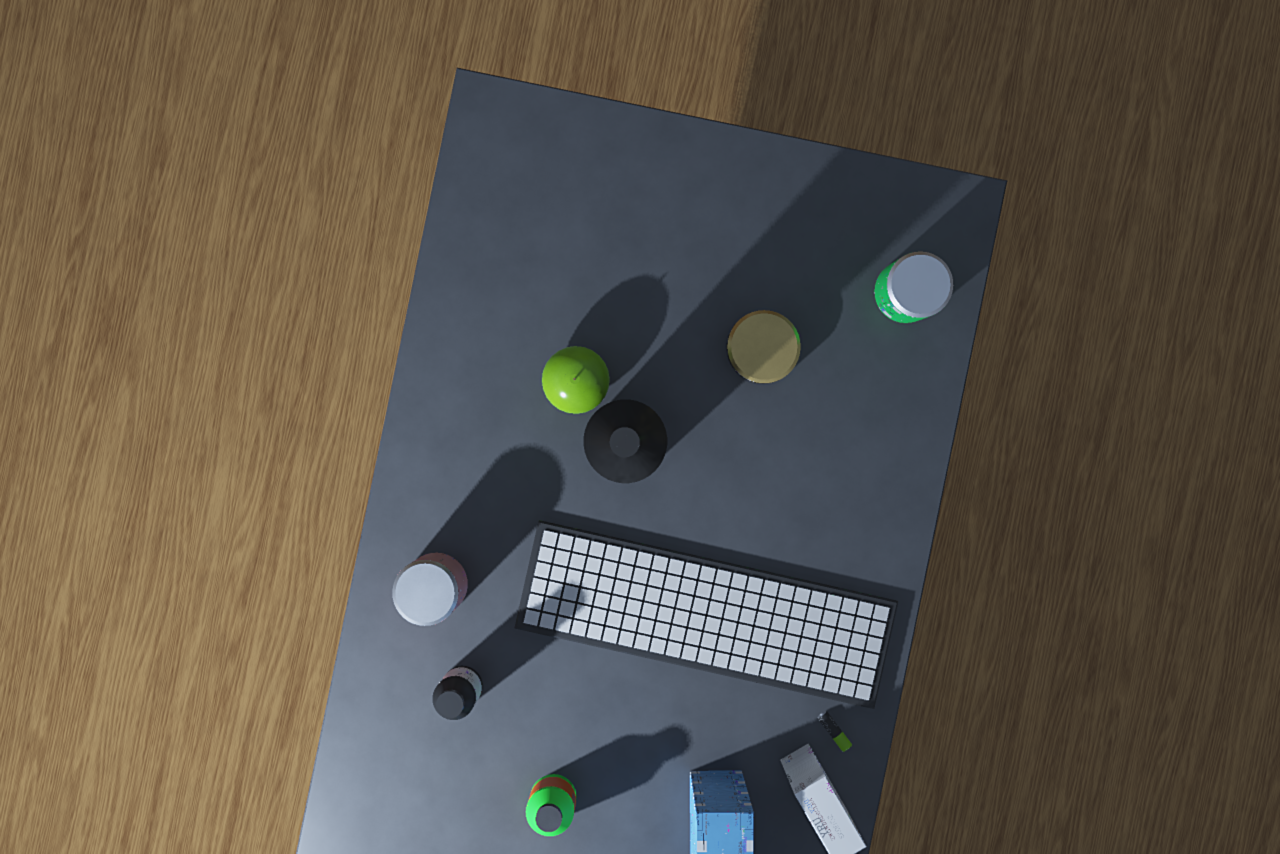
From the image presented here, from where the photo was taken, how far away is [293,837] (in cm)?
285.1

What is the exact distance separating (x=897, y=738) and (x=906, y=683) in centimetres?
9.4

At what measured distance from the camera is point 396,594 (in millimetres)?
1889

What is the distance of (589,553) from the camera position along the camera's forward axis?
198.2cm

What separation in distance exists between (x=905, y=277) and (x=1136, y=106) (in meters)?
1.161

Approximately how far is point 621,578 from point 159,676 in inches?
47.06

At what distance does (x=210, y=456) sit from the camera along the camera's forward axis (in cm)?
284.8

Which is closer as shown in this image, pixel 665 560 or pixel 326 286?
pixel 665 560

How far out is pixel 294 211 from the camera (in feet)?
9.339

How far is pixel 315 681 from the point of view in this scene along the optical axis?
2850 mm

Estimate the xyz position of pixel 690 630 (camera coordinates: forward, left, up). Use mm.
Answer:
(1982, -59, -239)

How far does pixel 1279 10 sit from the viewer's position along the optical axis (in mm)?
2845

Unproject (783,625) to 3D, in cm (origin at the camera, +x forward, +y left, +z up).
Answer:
(198.2, -16.8, -23.3)

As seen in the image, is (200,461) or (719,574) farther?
(200,461)

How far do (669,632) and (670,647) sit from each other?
1.8 cm

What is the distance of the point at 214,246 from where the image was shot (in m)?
2.847
